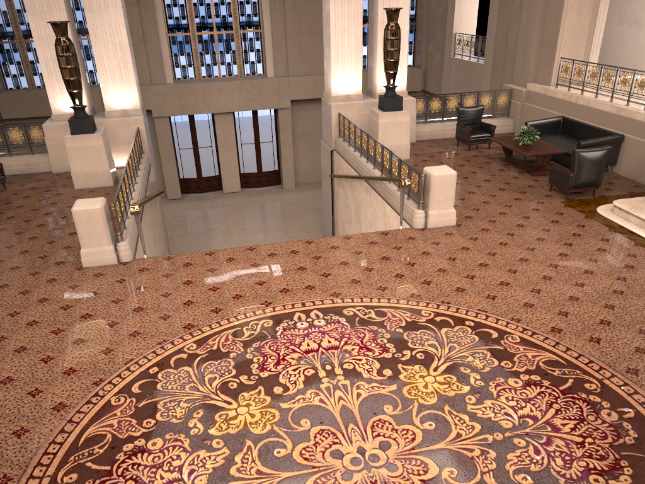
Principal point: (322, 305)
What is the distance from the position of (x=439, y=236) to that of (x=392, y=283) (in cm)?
165

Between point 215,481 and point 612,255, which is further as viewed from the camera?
point 612,255

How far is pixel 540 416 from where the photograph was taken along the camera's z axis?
461 centimetres

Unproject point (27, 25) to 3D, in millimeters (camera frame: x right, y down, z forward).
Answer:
(-8765, -8319, 16483)

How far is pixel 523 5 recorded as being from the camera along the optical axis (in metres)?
12.8

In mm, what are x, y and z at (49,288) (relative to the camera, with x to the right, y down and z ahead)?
(-3384, -208, 6878)

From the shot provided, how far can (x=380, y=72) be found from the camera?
40.0 ft

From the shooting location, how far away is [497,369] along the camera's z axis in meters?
5.19

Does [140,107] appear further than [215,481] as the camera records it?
Yes

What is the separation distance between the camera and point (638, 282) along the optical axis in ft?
21.6

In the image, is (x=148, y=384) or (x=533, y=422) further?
(x=148, y=384)

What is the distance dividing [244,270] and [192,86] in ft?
40.7

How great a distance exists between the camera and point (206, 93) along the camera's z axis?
17.5 meters

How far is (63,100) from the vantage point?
11.1 meters

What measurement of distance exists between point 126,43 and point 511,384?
32.7 ft

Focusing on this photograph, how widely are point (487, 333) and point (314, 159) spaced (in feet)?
50.5

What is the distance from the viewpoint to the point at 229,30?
17707mm

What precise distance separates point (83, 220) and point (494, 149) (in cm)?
872

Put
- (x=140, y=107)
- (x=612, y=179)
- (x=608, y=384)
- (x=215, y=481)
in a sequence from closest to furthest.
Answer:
(x=215, y=481) < (x=608, y=384) < (x=612, y=179) < (x=140, y=107)

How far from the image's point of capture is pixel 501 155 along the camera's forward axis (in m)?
11.6

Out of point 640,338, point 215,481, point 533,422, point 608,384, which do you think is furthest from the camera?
point 640,338

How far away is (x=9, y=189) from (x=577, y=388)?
10.4 metres

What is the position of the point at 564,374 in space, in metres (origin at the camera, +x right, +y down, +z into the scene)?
(2.22, 0.63, 5.10)
